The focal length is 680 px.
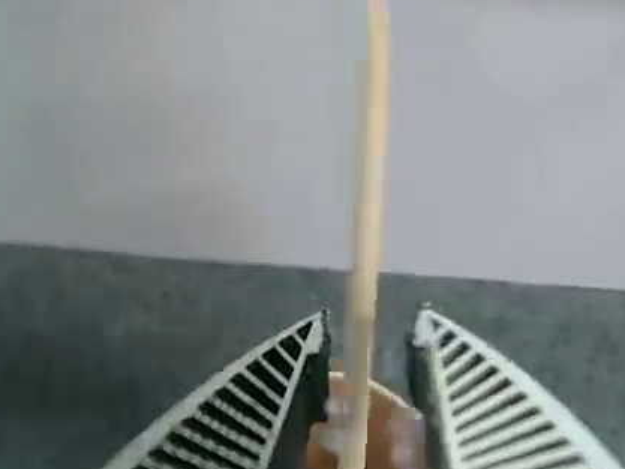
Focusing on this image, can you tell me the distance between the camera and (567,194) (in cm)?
37.8

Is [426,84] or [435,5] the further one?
[426,84]

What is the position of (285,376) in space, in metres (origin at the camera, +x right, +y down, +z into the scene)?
(-0.005, 0.024, 0.116)

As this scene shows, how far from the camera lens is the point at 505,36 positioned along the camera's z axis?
302mm

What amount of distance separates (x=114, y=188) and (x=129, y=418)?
131 mm

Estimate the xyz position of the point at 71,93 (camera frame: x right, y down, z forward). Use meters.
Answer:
(-0.122, -0.071, 0.354)

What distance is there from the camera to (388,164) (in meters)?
0.373

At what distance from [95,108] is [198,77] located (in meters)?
0.062

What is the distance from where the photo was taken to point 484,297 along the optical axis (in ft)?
1.432

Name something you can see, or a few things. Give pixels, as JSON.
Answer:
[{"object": "held chopstick", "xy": [370, 168]}]

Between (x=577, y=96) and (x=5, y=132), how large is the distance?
0.301m

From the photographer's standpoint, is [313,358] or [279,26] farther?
[279,26]

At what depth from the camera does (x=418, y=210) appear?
0.399 meters

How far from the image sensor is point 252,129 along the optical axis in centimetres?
36.2

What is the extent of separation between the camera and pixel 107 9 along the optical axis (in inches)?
12.32

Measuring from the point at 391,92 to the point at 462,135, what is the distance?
0.047m

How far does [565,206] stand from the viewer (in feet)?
1.265
